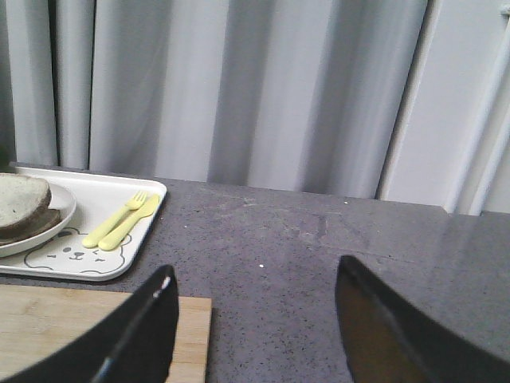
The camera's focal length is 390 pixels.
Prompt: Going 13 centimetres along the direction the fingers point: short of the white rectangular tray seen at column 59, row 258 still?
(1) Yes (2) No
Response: (1) Yes

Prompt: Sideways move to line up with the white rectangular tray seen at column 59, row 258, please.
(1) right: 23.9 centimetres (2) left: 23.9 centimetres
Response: (2) left: 23.9 centimetres

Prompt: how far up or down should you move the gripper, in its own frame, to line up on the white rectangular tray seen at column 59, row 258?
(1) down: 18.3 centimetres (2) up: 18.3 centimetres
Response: (1) down: 18.3 centimetres

